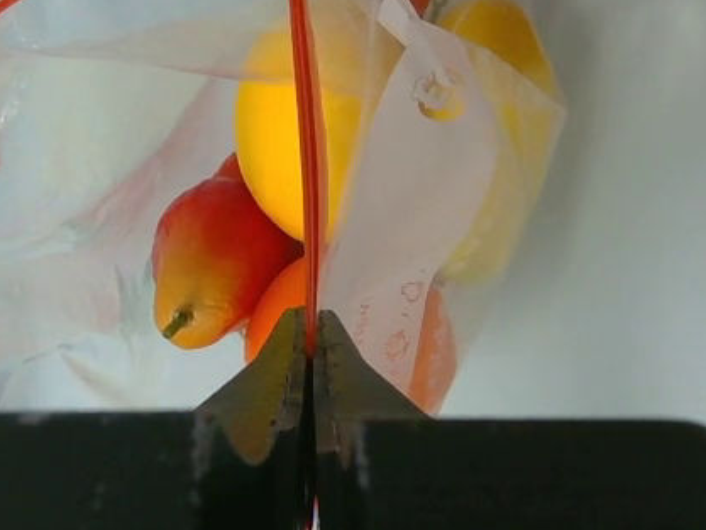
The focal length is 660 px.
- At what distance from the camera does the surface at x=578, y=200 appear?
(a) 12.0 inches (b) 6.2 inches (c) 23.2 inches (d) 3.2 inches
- (a)
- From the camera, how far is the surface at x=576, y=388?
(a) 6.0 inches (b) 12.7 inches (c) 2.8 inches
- (b)
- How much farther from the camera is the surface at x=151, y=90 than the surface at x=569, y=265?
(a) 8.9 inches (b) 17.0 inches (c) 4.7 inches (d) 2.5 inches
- (d)
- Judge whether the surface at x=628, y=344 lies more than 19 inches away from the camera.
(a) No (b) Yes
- (a)
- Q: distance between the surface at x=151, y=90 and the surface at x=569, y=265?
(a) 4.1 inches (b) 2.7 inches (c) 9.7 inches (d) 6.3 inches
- (c)
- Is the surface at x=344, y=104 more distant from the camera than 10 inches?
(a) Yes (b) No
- (b)
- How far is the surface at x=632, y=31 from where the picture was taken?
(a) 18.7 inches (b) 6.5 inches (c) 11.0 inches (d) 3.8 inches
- (c)
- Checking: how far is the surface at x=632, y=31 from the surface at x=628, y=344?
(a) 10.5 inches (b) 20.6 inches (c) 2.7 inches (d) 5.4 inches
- (d)
